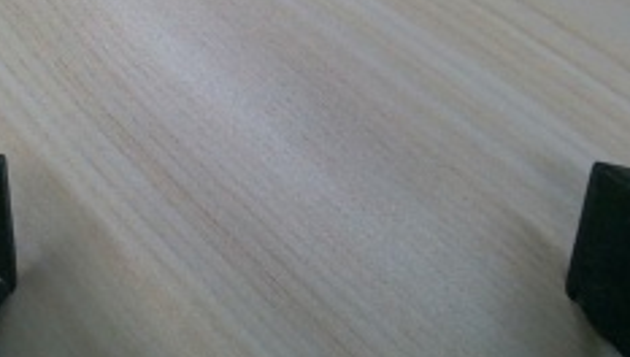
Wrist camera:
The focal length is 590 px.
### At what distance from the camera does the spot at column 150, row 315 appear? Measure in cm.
9.5

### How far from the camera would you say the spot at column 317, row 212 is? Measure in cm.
10.5

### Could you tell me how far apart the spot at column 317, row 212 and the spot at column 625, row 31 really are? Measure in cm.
7.7

